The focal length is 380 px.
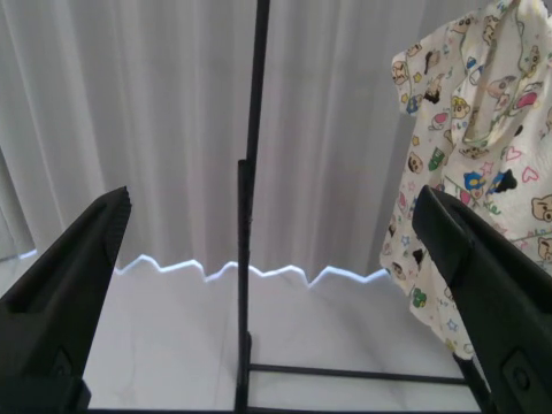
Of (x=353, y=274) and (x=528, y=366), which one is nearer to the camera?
(x=528, y=366)

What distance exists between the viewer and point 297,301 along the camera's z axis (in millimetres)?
1412

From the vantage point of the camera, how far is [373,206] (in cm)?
144.7

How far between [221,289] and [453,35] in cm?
109.7

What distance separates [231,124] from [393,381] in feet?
3.174

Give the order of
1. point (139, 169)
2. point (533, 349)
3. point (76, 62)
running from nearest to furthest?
point (533, 349) < point (76, 62) < point (139, 169)

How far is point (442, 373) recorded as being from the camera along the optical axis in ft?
3.971

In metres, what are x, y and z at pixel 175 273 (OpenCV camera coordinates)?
(-0.406, 0.267, 1.462)

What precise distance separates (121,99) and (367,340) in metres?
1.168

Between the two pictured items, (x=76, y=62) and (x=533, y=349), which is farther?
(x=76, y=62)

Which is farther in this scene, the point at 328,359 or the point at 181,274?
the point at 181,274

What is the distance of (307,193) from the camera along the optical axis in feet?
4.662

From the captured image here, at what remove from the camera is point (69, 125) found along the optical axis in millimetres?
1220

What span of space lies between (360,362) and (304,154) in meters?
0.720

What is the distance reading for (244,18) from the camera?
1104 millimetres

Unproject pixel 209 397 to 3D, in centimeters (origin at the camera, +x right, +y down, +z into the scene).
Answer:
(-19.1, 54.9, 104.9)

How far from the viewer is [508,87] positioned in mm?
645

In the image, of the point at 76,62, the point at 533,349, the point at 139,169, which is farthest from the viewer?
the point at 139,169

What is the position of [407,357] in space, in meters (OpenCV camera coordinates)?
(0.426, 0.491, 1.248)

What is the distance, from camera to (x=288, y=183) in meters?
1.403

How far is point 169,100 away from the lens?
122.3 centimetres

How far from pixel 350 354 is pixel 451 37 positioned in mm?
958

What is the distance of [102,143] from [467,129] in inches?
43.60
